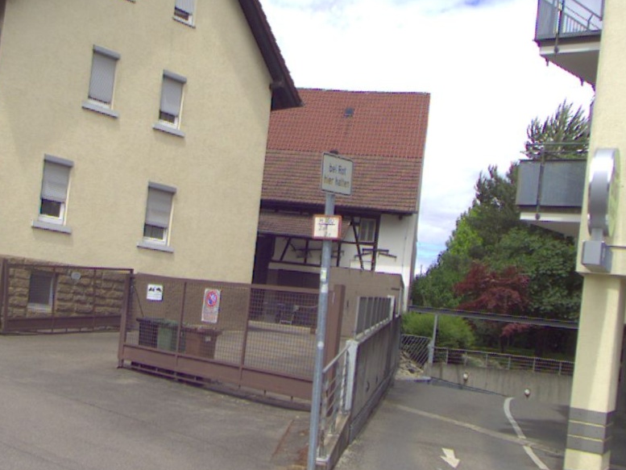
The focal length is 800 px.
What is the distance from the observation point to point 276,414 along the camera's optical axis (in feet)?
34.6

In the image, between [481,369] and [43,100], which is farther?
[481,369]

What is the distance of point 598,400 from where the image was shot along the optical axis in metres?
10.5

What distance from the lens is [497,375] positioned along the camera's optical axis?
31.9 metres

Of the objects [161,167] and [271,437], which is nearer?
[271,437]

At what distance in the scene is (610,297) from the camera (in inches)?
419

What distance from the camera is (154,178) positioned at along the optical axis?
21.3 meters

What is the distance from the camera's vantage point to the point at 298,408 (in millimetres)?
11214

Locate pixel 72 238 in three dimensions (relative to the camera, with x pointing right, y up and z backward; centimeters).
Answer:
(-604, -5, -1935)

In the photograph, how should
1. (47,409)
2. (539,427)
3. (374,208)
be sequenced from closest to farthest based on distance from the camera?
(47,409)
(539,427)
(374,208)

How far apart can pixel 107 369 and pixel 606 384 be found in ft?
25.1

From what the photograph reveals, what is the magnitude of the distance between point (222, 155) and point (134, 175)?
3.25 meters

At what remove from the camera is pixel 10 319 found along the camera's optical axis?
655 inches

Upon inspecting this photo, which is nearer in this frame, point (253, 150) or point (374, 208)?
point (253, 150)

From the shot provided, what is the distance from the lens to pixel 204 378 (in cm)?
1236

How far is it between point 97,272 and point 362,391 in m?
9.93

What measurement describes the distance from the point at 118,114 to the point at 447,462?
13.5 metres

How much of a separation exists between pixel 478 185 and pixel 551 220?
35.7 metres

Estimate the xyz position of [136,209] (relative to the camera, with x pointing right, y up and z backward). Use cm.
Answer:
(-473, 67, -2089)

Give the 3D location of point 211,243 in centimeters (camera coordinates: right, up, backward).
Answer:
(-298, -24, -2302)

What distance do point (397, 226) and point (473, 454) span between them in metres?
27.5

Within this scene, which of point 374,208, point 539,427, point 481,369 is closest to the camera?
point 539,427

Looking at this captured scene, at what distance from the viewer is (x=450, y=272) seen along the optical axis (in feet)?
149
